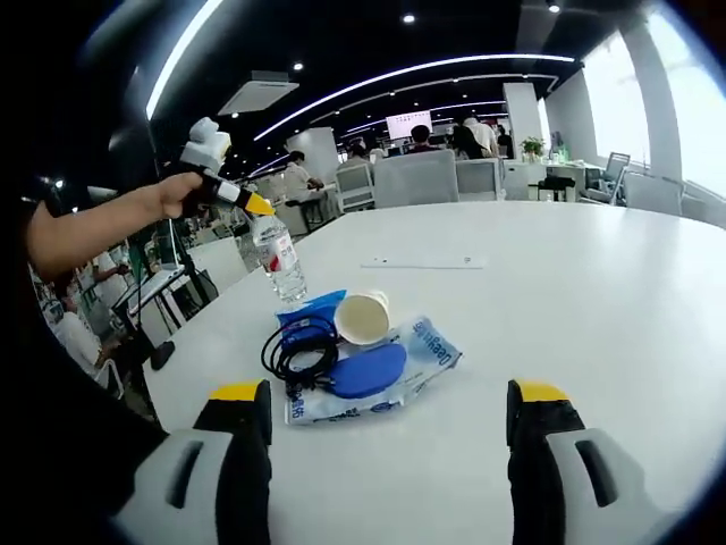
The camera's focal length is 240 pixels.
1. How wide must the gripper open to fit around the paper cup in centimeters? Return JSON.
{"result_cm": 7.6}
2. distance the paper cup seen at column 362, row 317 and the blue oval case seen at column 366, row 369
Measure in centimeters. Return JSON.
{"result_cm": 7.4}
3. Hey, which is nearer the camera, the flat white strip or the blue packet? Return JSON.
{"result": "blue packet"}
